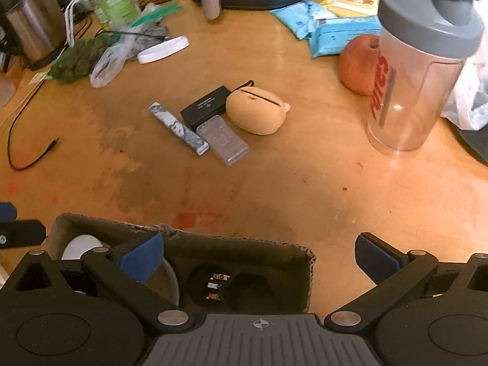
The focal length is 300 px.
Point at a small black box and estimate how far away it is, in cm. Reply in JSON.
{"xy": [197, 112], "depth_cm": 35.8}
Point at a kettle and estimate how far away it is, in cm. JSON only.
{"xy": [31, 17], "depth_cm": 46.9}
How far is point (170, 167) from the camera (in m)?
0.338
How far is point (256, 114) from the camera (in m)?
0.315
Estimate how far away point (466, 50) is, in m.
0.166
